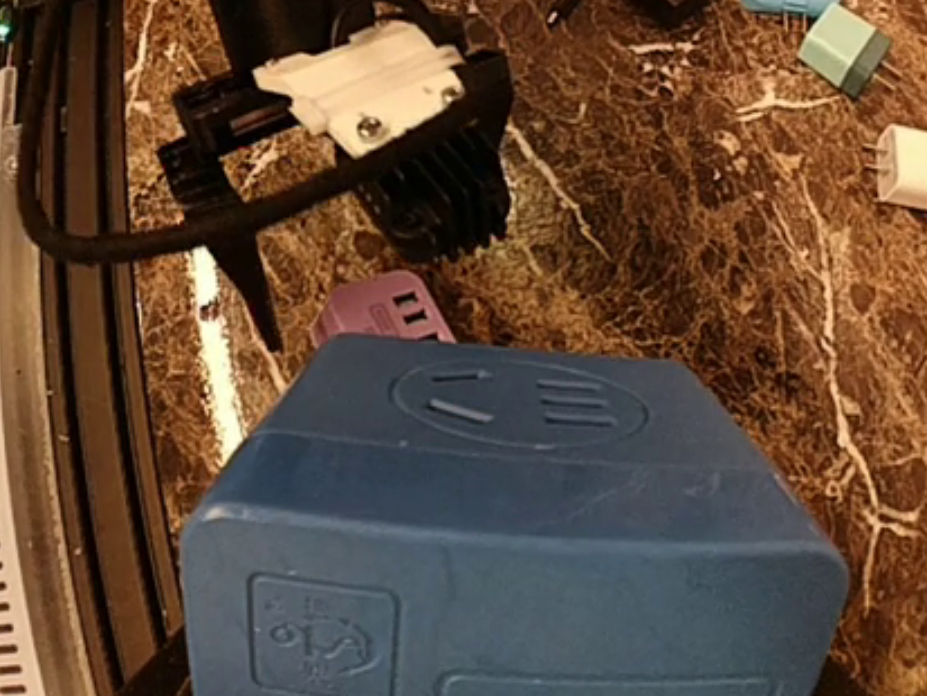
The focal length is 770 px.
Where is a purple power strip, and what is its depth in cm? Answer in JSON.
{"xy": [389, 304], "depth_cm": 33.7}
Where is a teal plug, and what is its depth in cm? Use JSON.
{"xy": [845, 46], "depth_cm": 40.3}
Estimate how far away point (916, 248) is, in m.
0.382
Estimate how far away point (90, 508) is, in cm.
33.7
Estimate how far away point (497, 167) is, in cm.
20.5
